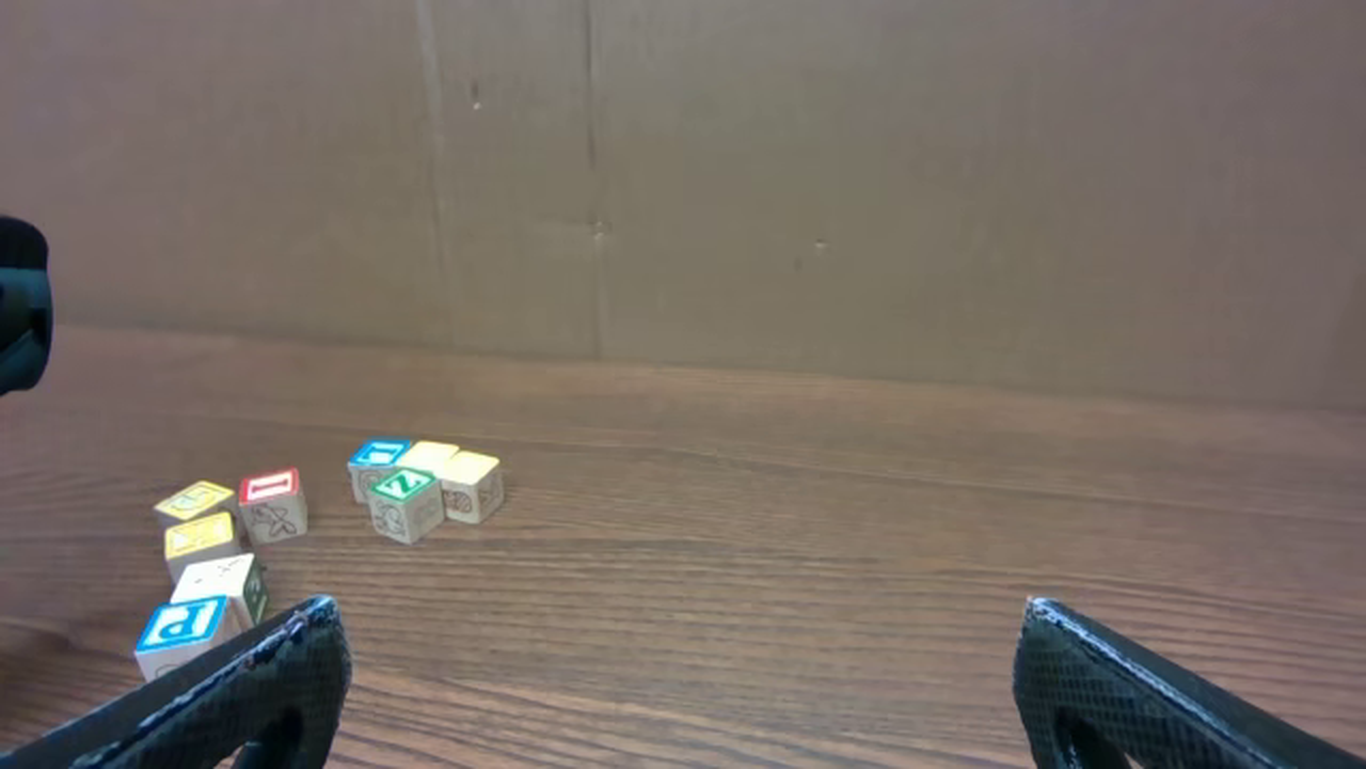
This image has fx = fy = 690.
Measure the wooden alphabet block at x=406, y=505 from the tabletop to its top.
3.2 cm
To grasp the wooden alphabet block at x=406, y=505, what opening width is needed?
3.8 cm
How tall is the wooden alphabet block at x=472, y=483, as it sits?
3.1 cm
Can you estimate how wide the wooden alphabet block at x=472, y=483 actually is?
3.5 cm
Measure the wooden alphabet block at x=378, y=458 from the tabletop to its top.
3.2 cm
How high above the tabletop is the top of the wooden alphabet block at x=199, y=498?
3.1 cm
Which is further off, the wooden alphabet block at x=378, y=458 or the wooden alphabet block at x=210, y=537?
the wooden alphabet block at x=378, y=458
